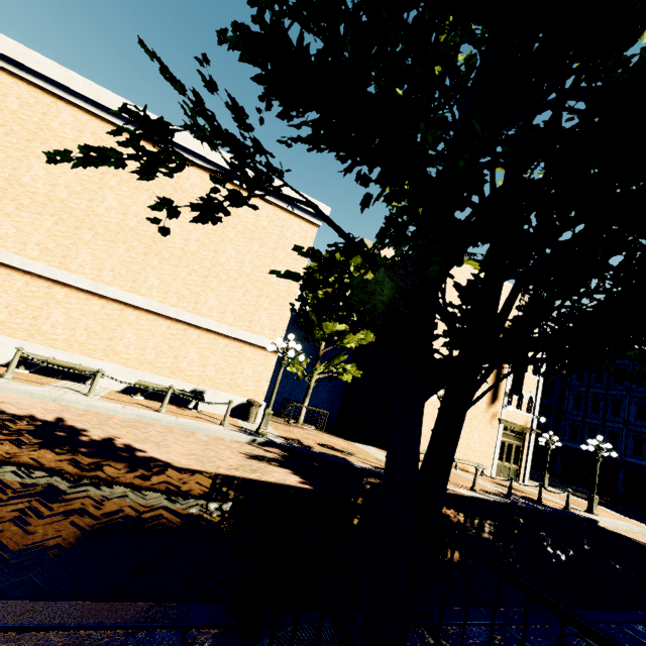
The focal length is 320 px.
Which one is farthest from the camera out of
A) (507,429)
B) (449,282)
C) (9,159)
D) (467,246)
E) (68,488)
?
(507,429)

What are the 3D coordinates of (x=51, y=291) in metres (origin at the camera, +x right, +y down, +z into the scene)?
(-9.45, -1.11, 11.26)

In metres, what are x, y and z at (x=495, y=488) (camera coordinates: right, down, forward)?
(7.84, 7.52, 14.71)

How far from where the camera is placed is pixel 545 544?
8.45m

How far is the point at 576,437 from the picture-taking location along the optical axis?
32.0 m

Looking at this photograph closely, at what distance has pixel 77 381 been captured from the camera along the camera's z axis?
11.2 m

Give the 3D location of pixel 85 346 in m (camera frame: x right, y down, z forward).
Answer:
(-8.49, 0.85, 11.53)

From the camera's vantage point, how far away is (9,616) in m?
2.23

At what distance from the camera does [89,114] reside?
1207cm

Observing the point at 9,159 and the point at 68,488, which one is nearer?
the point at 68,488

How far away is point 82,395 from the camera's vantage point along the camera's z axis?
9.37 meters

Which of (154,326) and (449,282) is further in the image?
(449,282)

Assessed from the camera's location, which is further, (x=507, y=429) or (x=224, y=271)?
(x=507, y=429)

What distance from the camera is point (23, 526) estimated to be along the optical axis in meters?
3.40

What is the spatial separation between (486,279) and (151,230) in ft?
44.5

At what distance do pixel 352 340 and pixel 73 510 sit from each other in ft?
46.2

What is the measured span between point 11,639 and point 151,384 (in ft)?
34.8

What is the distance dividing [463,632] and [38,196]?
1575 centimetres

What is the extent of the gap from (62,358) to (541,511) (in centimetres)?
1850

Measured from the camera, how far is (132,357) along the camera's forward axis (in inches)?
476

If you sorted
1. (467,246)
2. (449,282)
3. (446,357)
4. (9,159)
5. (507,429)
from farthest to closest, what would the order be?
(507,429) → (449,282) → (9,159) → (446,357) → (467,246)

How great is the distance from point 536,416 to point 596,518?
7.10m

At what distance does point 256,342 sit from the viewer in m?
13.9
